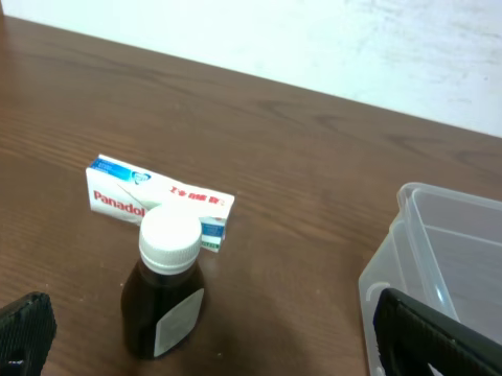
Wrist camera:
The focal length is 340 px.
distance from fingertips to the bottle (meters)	0.08
